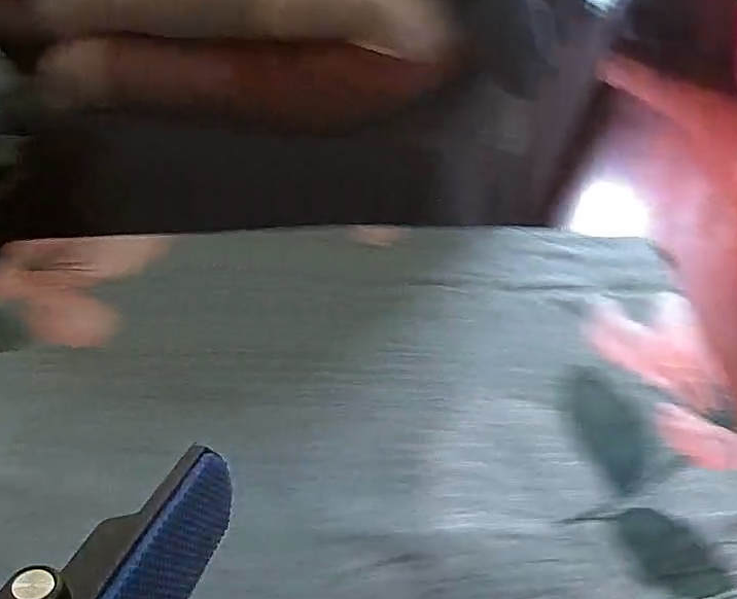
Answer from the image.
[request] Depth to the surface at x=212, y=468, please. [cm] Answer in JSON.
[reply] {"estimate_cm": 11.2}
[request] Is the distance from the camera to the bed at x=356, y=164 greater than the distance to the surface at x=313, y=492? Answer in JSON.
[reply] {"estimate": true}
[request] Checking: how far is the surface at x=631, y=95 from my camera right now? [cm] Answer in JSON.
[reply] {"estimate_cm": 202.0}
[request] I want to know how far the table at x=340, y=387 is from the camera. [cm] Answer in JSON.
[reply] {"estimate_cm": 36.9}
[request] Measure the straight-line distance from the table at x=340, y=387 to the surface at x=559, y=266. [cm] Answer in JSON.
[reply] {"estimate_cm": 19.4}
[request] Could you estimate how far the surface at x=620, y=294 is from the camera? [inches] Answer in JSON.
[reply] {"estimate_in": 16.7}
